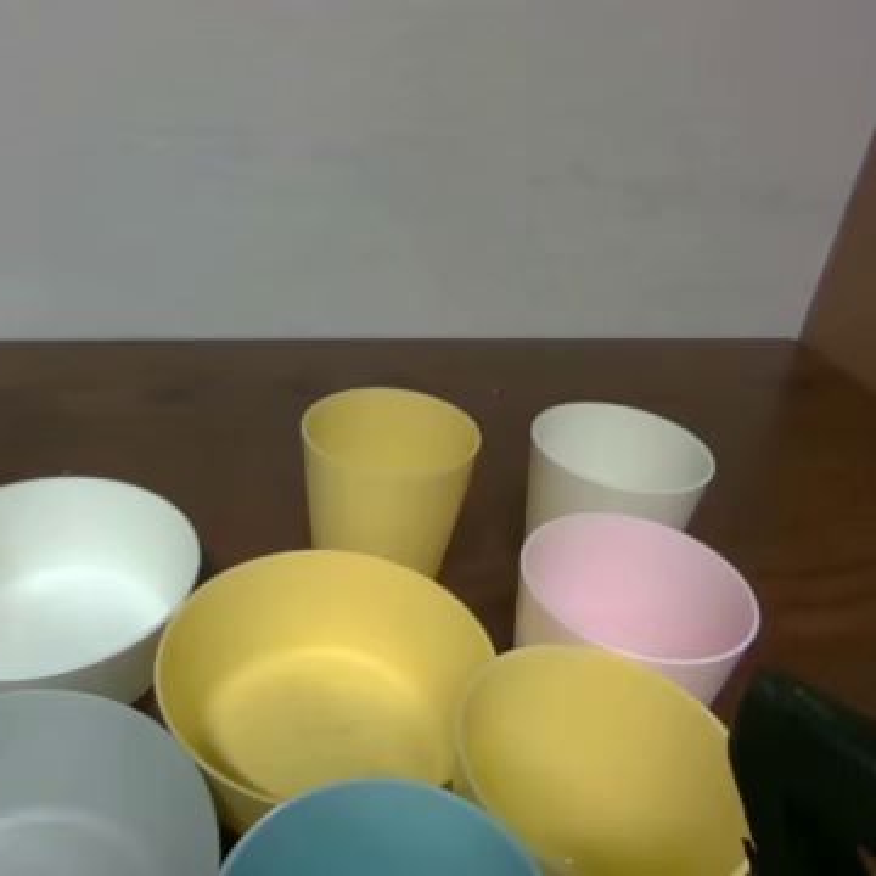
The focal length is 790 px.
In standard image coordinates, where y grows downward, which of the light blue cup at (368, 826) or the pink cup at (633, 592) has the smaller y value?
the pink cup
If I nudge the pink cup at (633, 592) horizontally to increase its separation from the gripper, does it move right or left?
right
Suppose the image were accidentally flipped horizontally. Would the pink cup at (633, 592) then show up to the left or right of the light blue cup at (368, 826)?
left
